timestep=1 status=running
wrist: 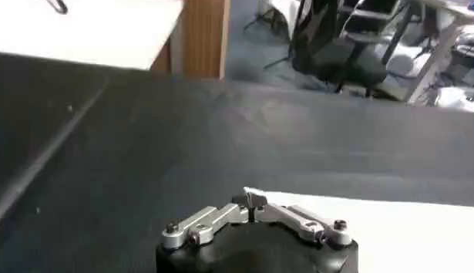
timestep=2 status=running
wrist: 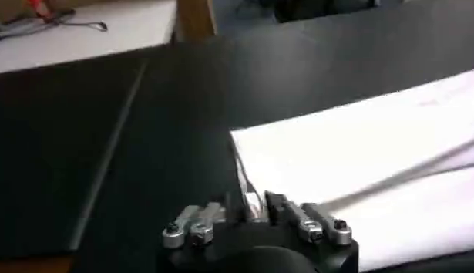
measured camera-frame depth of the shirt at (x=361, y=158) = 27.6cm
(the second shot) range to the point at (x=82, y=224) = 30.0cm
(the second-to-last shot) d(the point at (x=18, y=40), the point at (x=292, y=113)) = 48.3cm
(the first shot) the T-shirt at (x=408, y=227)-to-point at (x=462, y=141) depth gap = 11.8cm
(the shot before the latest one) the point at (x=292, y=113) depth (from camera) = 35.7cm
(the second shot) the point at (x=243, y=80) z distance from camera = 47.9cm
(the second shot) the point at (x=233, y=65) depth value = 52.8cm
